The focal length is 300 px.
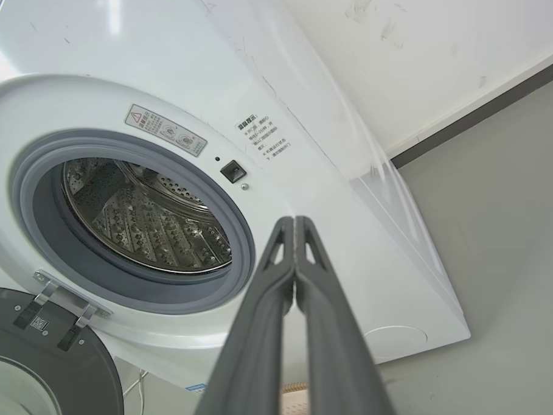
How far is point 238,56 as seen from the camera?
249 millimetres

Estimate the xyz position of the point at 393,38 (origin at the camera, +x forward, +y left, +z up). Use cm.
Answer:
(73.1, -29.2, 42.4)

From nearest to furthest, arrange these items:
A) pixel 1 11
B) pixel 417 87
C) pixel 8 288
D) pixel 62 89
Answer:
pixel 1 11
pixel 62 89
pixel 8 288
pixel 417 87

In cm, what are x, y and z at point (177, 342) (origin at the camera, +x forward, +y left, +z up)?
(57.4, 18.8, -25.7)

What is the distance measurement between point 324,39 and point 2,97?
2.237 feet

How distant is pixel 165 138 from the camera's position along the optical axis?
32.5cm

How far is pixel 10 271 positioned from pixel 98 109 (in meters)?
0.366

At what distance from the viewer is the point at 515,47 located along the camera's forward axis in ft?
2.264

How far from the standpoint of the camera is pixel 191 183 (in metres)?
0.350

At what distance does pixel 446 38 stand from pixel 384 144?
0.309m

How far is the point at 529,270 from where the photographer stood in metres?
0.493

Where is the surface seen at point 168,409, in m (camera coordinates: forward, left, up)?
(0.930, 0.339, -0.633)

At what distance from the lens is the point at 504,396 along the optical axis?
40.6cm

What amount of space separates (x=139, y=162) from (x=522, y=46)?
902mm

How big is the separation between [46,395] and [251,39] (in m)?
0.589

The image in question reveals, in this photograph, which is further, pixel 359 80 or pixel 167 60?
pixel 359 80

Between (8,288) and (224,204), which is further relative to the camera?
(8,288)

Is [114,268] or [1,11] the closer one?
[1,11]

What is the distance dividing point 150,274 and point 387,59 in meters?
0.760

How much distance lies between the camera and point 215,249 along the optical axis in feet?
2.650

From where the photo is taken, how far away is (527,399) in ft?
1.265

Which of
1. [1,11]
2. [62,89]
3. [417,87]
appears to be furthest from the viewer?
[417,87]

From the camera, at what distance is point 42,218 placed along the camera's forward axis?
0.441 m
